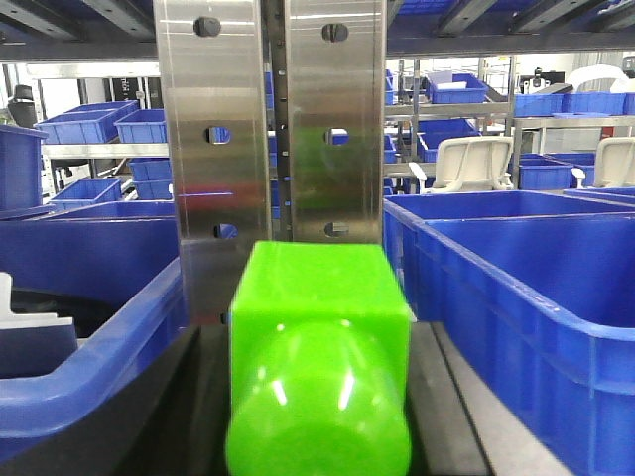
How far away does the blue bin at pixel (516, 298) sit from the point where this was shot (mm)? 307 mm or so.
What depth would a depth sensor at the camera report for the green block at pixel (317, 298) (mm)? That's 88 mm.
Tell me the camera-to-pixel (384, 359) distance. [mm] Its depth is about 86 mm.
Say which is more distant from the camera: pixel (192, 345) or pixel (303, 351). It's pixel (192, 345).
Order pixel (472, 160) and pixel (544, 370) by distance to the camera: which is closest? It's pixel (544, 370).
